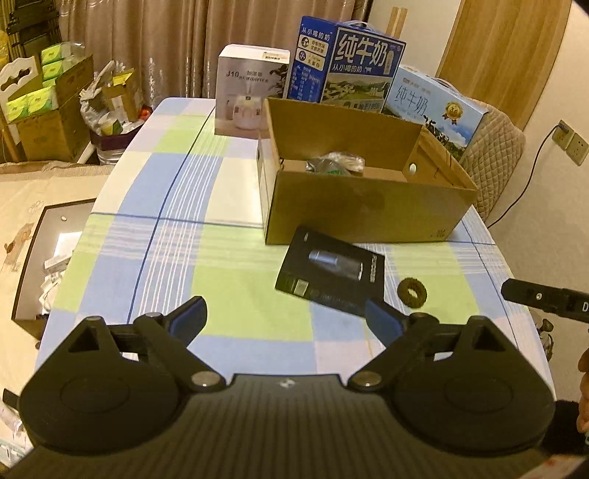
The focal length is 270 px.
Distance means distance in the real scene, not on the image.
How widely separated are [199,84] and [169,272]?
4.674 feet

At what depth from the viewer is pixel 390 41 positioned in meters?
0.427

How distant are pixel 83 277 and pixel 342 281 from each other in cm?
33.8

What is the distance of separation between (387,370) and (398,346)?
13 millimetres

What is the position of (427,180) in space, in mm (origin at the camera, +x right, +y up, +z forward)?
(285, 107, 496)

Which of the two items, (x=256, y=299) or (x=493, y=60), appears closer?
(x=256, y=299)

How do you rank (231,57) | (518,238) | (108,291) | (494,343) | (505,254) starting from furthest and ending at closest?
1. (505,254)
2. (518,238)
3. (231,57)
4. (108,291)
5. (494,343)

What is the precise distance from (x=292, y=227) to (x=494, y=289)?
39.9 centimetres

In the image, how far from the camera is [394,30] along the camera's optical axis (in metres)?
0.808

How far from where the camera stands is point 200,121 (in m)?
0.585

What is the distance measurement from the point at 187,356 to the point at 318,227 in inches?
12.34

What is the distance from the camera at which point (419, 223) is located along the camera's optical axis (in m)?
0.398

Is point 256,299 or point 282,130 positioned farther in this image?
point 282,130

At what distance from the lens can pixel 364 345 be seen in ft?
1.008

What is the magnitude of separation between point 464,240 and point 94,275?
2.108ft

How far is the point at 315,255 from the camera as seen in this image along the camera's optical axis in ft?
1.093

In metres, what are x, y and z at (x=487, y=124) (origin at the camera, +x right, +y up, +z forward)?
(0.671, 0.366, 0.683)

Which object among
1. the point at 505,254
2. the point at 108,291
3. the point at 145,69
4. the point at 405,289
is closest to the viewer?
the point at 108,291

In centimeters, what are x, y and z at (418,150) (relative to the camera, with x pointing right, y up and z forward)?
(27.8, 17.7, 51.5)

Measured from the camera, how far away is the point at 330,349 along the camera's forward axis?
0.297 meters

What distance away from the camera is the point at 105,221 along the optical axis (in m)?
0.358

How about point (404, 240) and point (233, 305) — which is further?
point (404, 240)

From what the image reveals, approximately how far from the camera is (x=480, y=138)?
712 mm
